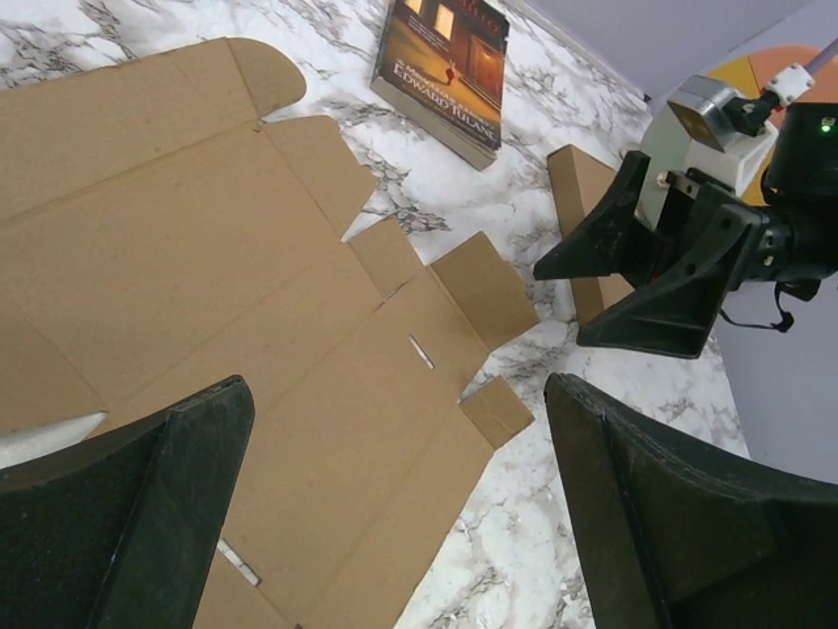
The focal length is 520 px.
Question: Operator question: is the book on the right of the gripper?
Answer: Yes

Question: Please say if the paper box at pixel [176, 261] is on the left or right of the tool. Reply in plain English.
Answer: That's left.

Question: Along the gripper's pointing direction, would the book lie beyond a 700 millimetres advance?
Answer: No

